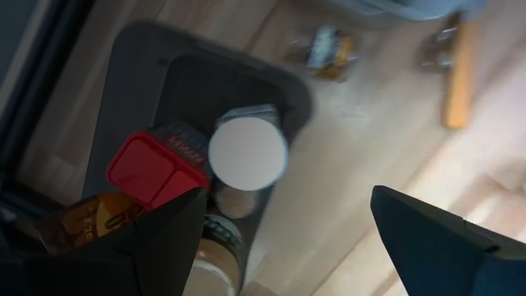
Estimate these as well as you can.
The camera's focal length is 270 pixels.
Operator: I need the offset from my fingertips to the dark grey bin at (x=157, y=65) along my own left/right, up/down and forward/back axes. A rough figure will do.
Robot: 0.11 meters to the left; 0.04 meters up; 0.16 meters forward.
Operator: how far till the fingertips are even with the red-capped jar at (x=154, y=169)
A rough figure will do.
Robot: 0.07 meters.
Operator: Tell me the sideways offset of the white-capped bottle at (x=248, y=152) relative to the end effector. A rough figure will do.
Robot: 0.02 meters to the left.
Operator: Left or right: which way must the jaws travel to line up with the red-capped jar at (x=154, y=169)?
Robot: Left.
